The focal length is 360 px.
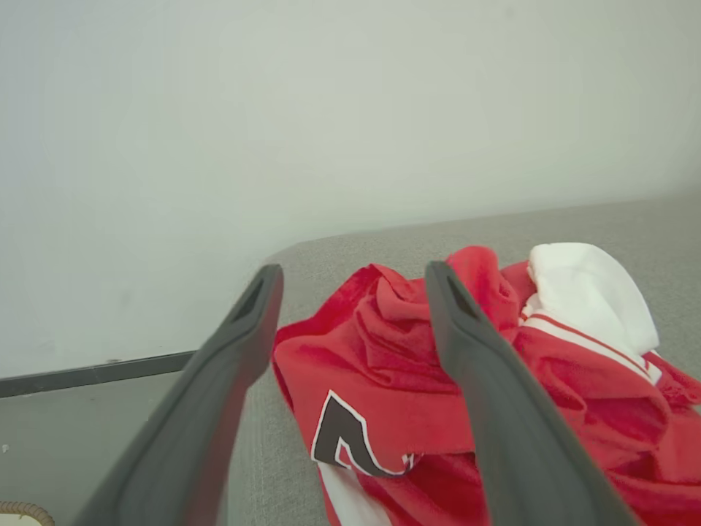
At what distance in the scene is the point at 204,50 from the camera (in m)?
0.396

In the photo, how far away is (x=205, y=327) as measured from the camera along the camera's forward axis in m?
0.677

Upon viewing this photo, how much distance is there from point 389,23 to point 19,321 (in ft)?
2.528

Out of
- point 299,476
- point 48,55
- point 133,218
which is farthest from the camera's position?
point 133,218

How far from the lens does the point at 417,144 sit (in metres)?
0.514

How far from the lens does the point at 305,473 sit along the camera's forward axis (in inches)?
8.18

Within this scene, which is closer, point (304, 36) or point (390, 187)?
point (304, 36)

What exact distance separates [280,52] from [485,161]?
336 millimetres

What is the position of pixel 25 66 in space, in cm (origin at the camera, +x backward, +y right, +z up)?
(-36.9, -37.0, 22.4)

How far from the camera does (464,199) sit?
1.931 feet

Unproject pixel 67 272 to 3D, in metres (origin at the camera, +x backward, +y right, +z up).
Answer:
(-0.550, -0.459, -0.016)

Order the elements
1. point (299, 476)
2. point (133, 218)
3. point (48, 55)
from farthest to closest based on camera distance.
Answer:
point (133, 218) > point (48, 55) > point (299, 476)

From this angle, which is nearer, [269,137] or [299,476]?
[299,476]

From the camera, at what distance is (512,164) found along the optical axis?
22.07 inches

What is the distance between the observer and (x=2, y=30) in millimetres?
343

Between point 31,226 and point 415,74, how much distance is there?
58.3cm

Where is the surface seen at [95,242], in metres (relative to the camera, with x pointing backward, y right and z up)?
(-0.526, -0.392, 0.032)

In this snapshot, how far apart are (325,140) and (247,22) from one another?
165mm

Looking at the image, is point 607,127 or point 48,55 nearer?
point 48,55

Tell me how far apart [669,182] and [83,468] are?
108.4 centimetres

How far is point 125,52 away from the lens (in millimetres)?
382

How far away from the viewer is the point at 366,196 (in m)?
0.556

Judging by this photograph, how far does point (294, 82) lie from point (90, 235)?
15.00 inches
